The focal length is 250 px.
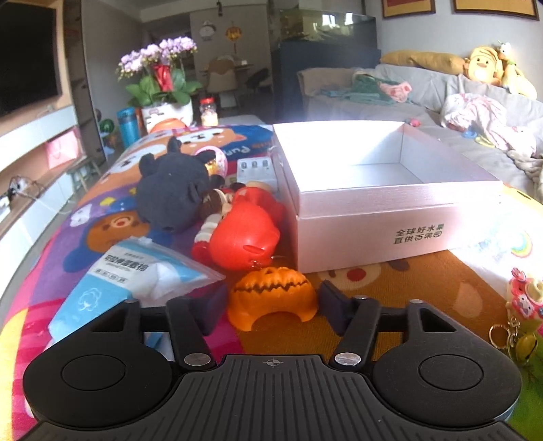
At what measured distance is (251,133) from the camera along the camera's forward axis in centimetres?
47.5

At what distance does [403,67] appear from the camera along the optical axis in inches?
56.82

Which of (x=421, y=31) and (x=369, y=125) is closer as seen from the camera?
(x=369, y=125)

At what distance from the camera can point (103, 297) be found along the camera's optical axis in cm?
11.8

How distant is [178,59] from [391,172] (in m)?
1.132

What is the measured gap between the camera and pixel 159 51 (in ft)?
2.861

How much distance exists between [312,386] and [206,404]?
0.025 meters

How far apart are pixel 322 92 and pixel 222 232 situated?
1.848 m

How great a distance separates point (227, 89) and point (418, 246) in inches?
152.66

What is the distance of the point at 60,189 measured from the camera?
1.480 metres

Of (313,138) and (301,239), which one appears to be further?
(313,138)

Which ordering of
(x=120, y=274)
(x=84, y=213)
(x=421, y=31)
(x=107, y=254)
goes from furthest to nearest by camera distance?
(x=421, y=31)
(x=84, y=213)
(x=107, y=254)
(x=120, y=274)

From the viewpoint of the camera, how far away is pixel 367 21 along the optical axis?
1755mm

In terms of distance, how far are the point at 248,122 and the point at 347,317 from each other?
1.204m

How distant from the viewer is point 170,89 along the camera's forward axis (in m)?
1.005

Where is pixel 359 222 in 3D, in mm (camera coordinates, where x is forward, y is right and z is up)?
(158, 57, -1)

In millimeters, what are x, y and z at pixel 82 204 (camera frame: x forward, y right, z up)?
(306, -285, 25)

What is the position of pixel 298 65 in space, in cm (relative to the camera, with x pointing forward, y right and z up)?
(184.8, 22.9, 129.7)

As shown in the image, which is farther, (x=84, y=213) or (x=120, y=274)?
(x=84, y=213)

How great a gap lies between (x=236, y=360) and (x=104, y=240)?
0.248 meters

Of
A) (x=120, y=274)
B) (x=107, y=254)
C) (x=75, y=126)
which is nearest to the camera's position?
(x=120, y=274)

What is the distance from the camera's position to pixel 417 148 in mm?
287

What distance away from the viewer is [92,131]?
2.068 metres
